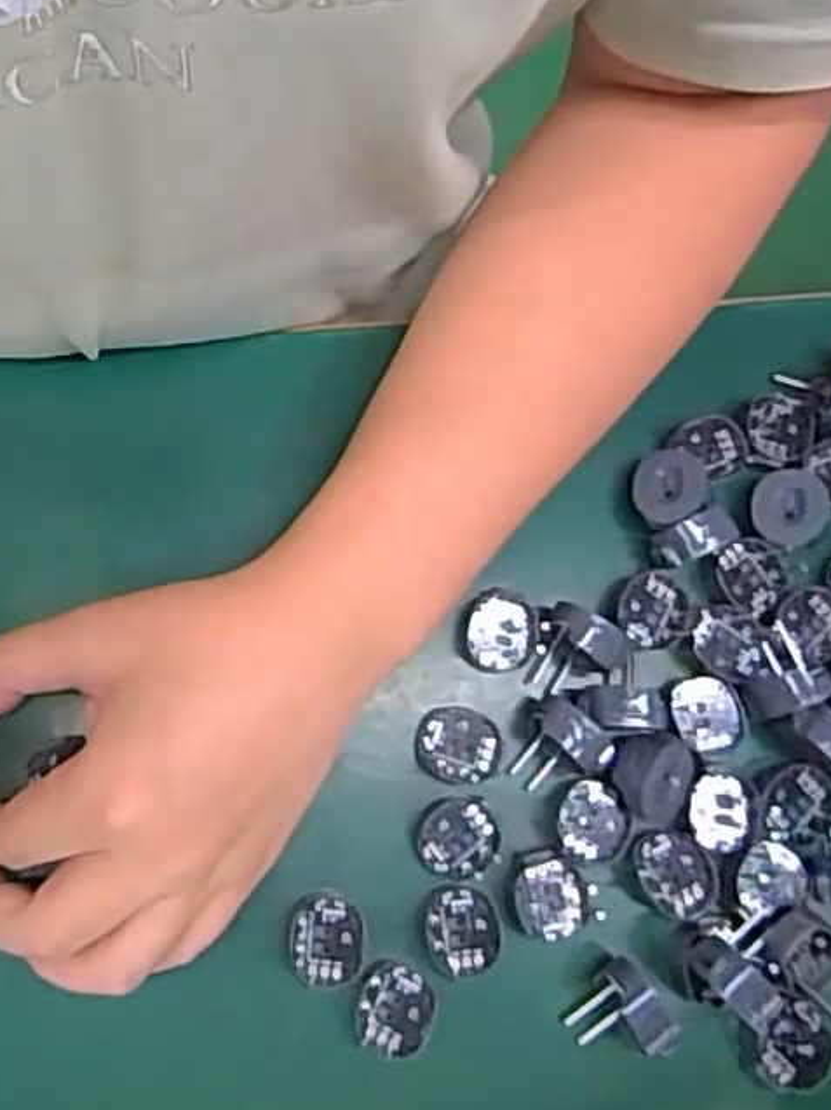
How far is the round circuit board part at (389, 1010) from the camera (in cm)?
34.4
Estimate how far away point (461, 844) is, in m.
0.355
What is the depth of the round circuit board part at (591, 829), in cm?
36.1
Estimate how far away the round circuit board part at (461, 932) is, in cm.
35.1
